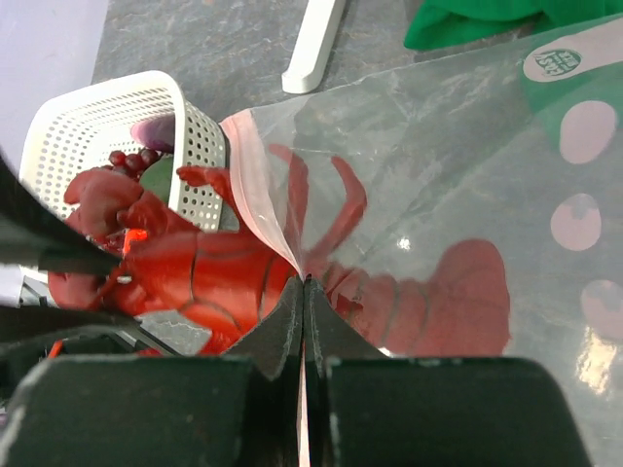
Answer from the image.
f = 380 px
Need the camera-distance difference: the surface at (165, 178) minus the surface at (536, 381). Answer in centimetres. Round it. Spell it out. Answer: thirty-seven centimetres
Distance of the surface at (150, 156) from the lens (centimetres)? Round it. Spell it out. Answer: forty-six centimetres
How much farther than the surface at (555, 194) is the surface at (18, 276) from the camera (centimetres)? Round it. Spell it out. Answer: forty-three centimetres
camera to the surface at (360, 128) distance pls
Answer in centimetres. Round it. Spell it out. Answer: thirty-four centimetres
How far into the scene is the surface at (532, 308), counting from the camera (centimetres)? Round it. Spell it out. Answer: twenty-six centimetres
